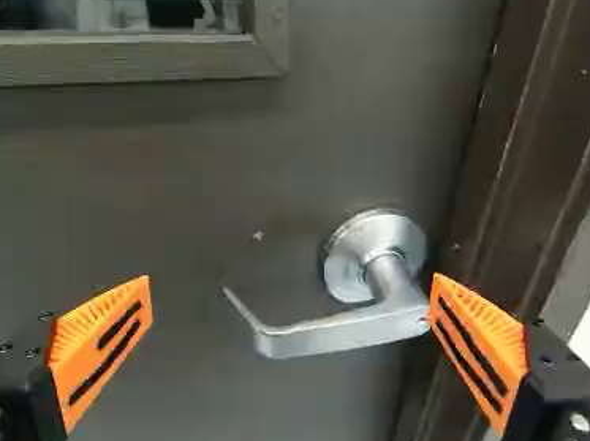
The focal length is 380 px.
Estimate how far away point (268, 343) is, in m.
0.23
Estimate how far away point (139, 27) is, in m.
0.20
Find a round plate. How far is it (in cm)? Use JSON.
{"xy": [377, 231], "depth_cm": 27.6}
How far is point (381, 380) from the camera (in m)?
0.38
